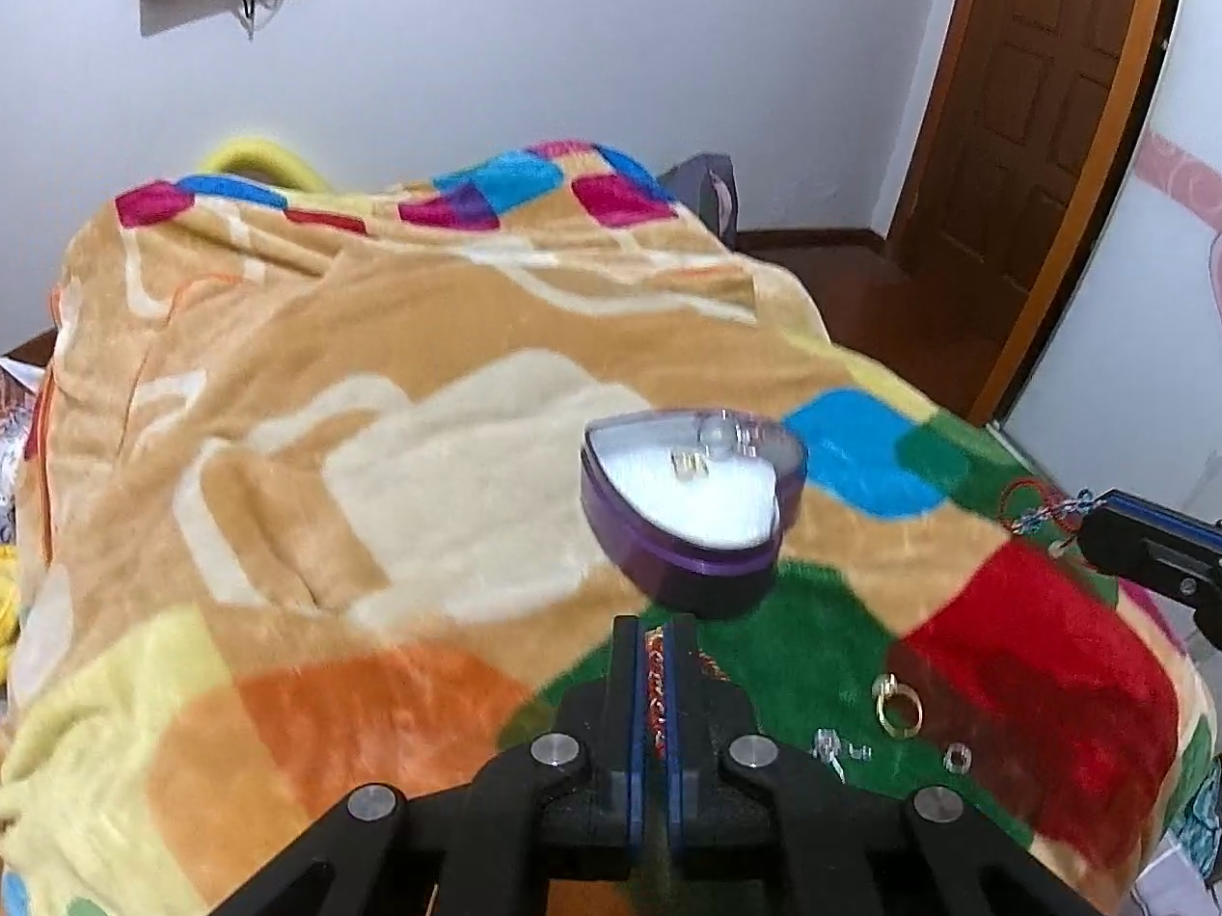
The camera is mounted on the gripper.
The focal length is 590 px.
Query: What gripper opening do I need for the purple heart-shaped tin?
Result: My estimate is 0.090 metres.
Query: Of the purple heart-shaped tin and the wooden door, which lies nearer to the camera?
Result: The purple heart-shaped tin sits closer.
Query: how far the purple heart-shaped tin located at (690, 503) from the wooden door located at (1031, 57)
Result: Somewhere around 1.975 metres.
